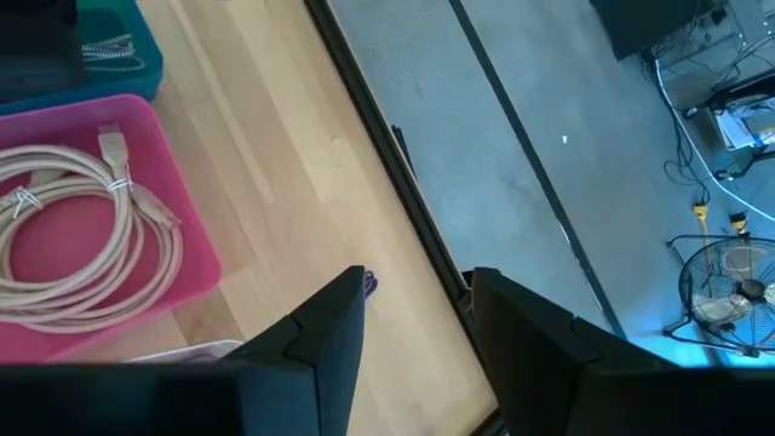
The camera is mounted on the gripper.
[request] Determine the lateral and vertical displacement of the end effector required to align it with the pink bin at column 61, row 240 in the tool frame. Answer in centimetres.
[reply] It's 30.0cm to the left and 8.7cm down in the gripper's frame.
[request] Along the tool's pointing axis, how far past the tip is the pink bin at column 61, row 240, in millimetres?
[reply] Around 220mm to go.
